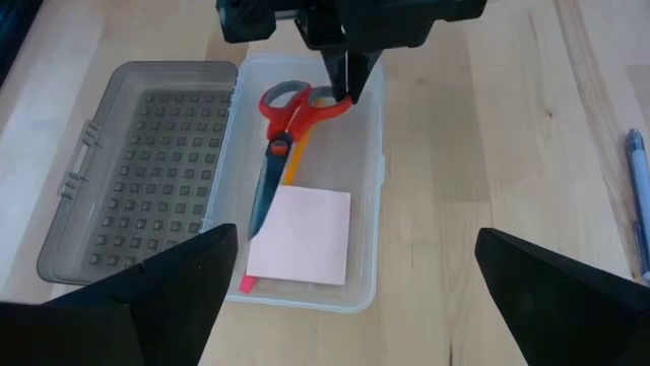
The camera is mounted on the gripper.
**Question:** Does steering the gripper right carry it away from the red-handled scissors at (289, 127)?
[a] No
[b] Yes
**Answer:** b

**Question:** Gripper needs clearance from the pink square eraser at (302, 236). Right or left?
[a] left
[b] right
**Answer:** b

**Question:** Does the red-handled scissors at (289, 127) need to move down or up in the image so that it reaches the pink square eraser at (302, 236)?
[a] up
[b] down
**Answer:** b

**Question:** Would the fingertips end up beyond the pink square eraser at (302, 236) if the gripper moved forward exactly 110 mm?
[a] No
[b] Yes
**Answer:** a

